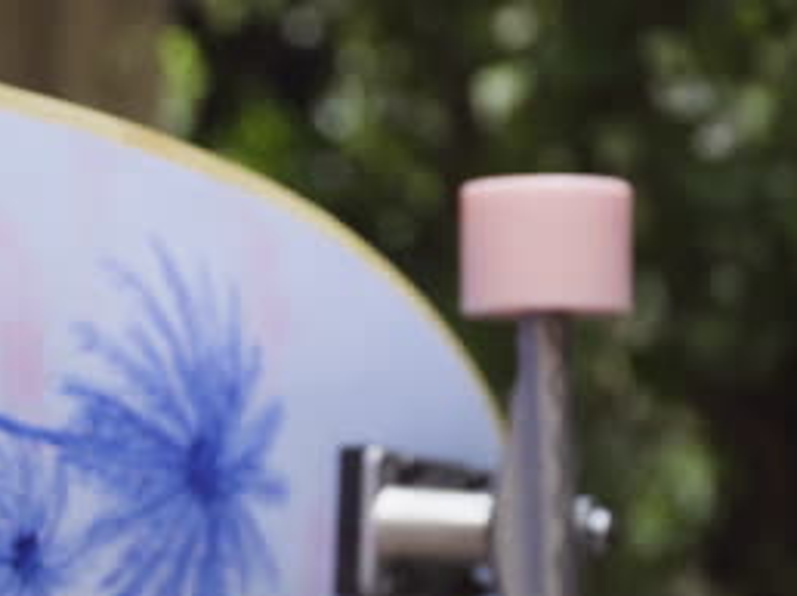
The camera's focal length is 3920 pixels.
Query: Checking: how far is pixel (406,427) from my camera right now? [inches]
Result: That's 54 inches.
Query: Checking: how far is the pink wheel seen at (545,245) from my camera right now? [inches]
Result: That's 50 inches.
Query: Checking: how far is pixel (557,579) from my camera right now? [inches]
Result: That's 50 inches.
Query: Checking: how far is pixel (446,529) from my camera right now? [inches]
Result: That's 52 inches.
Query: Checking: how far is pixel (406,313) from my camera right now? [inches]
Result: That's 54 inches.
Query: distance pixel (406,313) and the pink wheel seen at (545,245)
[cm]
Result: roughly 12 centimeters
